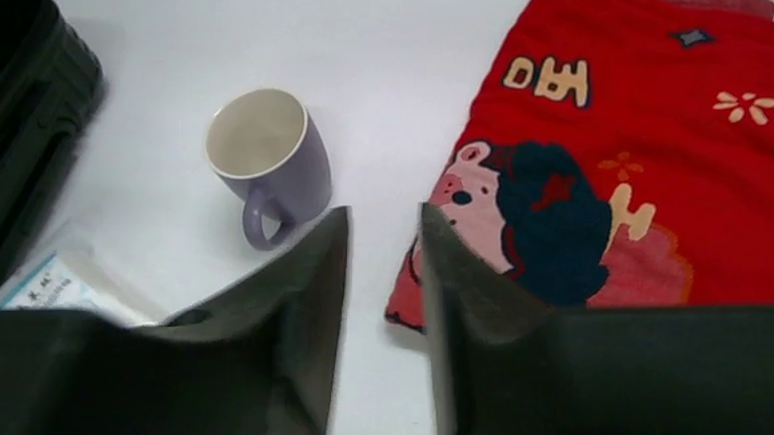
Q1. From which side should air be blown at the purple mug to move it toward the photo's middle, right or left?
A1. left

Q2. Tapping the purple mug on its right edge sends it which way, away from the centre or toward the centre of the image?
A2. away from the centre

